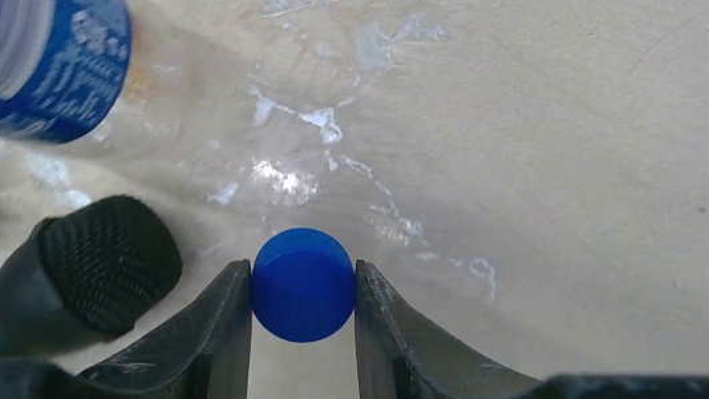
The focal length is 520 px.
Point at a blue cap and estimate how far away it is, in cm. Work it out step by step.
Pixel: (303, 275)
Edges: (303, 229), (303, 342)
Apparent size = 342 - 229 = 113 px
Real size: about 3.1 cm
Depth = focal length * real size / apparent size = 520 * 3.1 / 113 = 14.3 cm
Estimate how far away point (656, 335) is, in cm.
20.5
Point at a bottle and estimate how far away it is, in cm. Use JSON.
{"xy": [8, 36], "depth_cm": 9.5}
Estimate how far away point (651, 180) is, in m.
0.204
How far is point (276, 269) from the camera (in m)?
0.139
